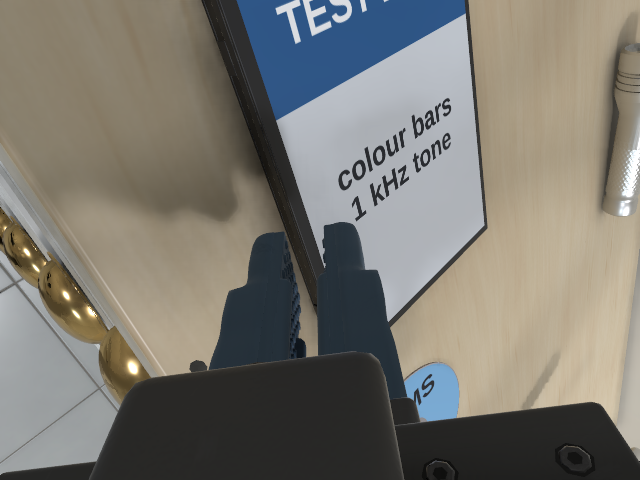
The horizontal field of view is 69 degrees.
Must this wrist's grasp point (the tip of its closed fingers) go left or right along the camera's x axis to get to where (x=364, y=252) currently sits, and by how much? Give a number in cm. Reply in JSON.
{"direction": "right", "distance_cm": 2.4}

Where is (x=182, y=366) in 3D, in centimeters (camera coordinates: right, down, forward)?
(-5.4, 5.0, 18.3)

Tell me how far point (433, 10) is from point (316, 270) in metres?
0.129

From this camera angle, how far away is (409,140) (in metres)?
0.223

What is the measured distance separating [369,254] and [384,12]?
0.105m

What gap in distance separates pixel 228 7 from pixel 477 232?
205mm

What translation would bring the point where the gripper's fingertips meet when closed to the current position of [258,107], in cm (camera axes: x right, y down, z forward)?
(-1.8, -5.3, 0.3)

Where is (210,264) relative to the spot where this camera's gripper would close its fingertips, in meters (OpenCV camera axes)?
(-0.039, 0.002, 0.022)

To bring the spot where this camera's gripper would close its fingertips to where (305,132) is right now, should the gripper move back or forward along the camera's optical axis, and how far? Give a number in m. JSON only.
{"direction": "forward", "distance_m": 0.020}

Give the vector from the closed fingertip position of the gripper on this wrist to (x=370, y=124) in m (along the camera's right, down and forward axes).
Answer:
(0.025, -0.058, 0.044)

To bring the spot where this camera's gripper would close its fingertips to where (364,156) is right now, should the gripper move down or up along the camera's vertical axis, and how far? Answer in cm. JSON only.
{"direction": "up", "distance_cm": 4.4}

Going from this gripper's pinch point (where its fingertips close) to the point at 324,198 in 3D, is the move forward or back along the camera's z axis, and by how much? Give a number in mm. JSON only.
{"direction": "forward", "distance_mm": 36}

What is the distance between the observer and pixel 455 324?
0.332 meters

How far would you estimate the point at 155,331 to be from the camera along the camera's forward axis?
0.171 meters

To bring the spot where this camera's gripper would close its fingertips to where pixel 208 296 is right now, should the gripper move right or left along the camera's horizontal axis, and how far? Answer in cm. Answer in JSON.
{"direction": "left", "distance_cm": 4.1}

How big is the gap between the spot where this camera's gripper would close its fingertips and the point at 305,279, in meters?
0.058

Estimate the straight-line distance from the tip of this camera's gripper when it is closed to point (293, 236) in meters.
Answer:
0.043

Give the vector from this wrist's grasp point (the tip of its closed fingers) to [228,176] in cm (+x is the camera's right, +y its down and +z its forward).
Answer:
(-3.2, -3.2, 1.8)

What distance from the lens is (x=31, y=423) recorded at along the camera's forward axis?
1.032 metres

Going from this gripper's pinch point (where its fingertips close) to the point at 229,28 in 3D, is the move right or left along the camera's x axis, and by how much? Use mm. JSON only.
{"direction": "left", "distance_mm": 26}
